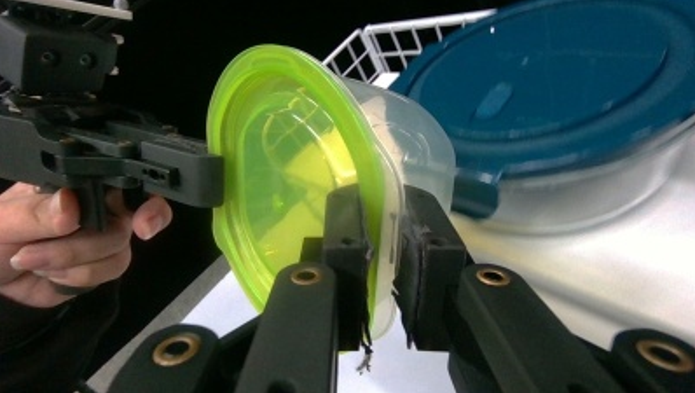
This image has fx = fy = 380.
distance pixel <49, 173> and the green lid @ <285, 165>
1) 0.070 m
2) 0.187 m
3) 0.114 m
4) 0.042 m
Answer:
3) 0.114 m
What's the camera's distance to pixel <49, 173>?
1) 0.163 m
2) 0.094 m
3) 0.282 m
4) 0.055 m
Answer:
1) 0.163 m
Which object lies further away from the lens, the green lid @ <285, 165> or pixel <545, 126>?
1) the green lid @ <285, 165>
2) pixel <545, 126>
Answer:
2) pixel <545, 126>
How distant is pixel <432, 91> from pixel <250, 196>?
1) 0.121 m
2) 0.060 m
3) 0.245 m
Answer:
1) 0.121 m
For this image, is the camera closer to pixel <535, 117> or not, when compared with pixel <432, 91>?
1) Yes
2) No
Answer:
1) Yes
